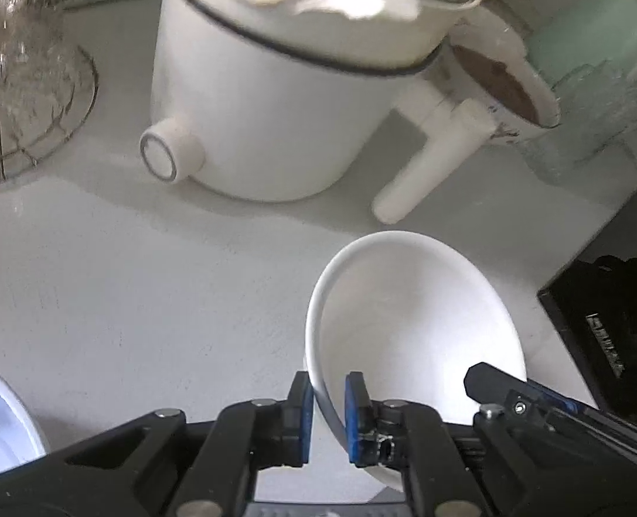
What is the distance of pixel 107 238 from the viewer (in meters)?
0.251

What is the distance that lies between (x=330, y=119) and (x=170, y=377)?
16.7 centimetres

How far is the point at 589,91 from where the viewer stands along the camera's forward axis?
389 millimetres

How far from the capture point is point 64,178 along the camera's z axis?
0.257 m

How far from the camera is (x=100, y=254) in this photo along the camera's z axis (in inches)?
9.66

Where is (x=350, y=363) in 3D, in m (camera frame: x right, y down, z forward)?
(0.014, 0.047, 0.190)

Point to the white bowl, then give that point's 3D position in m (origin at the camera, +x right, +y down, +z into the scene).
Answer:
(413,323), at (0.046, 0.032, 0.209)

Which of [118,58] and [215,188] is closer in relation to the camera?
[215,188]

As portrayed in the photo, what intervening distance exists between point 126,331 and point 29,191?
0.393 feet

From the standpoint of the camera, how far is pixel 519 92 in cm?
44.3

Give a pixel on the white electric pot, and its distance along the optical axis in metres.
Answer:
(284, 89), 0.204 metres

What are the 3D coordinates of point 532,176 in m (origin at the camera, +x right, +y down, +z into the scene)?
(0.245, -0.097, 0.458)

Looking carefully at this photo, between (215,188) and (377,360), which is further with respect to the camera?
(215,188)

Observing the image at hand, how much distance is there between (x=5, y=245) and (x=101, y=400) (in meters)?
0.116

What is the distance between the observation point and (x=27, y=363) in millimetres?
201

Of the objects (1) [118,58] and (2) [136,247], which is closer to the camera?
(2) [136,247]

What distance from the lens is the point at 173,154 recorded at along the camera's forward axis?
0.795 feet

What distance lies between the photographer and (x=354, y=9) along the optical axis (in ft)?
0.502

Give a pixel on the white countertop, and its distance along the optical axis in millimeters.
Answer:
[67,276], 231 millimeters

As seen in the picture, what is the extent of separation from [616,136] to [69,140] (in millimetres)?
532
